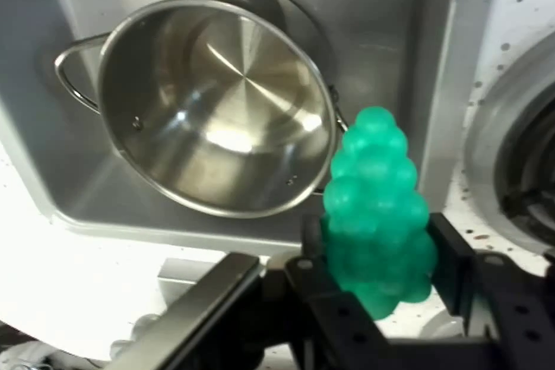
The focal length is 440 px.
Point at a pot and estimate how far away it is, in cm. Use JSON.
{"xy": [216, 108], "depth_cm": 27.7}
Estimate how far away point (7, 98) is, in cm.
24.7
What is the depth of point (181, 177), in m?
0.273
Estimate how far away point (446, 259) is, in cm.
14.4
